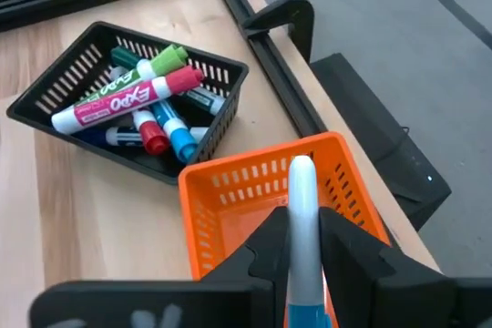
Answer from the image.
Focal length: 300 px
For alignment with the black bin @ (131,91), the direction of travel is left.
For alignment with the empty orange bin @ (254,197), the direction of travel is left.
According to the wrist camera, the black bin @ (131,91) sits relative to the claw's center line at 2.9 cm up.
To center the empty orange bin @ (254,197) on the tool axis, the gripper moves 2.6 cm left and 4.9 cm down.
